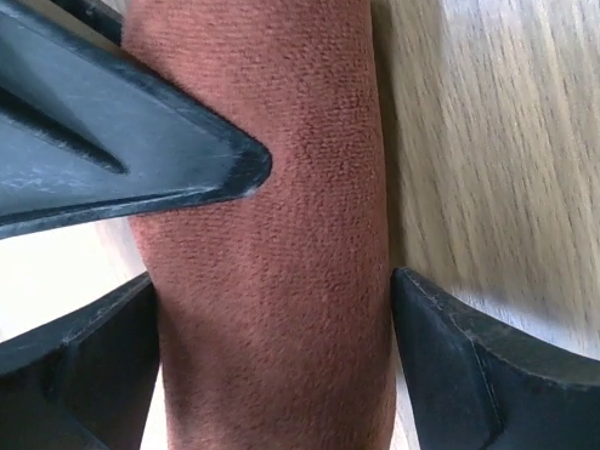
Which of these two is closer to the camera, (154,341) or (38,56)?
(38,56)

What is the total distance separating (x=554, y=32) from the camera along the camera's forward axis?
4.46 inches

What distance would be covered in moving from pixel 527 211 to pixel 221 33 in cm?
9.3

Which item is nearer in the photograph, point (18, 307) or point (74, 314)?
point (74, 314)

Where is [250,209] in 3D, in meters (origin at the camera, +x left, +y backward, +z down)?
(0.012, -0.115, -0.004)

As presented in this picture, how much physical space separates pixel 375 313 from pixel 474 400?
0.159ft

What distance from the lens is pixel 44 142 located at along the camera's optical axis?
11.0cm

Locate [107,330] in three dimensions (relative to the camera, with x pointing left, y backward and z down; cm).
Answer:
(4.1, -10.1, 2.3)

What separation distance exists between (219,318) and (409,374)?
0.177 ft

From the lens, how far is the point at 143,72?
0.352 feet

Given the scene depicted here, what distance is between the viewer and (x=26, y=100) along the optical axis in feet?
0.35

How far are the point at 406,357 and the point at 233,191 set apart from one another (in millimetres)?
67

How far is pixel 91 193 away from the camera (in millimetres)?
116

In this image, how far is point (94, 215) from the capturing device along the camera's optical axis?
0.382ft

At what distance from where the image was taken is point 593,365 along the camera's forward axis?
72mm

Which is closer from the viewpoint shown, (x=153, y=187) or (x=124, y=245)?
(x=153, y=187)

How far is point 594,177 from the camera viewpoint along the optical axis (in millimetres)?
119

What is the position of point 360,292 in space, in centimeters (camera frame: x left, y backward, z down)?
(-1.6, -12.5, 1.8)

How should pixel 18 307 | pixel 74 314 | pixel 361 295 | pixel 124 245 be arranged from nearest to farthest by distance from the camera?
pixel 74 314, pixel 361 295, pixel 124 245, pixel 18 307

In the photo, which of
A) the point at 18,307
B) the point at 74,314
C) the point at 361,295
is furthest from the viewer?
the point at 18,307

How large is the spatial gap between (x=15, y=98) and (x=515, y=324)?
148 mm

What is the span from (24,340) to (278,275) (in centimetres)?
5.5

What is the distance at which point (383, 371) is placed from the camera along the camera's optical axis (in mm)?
134
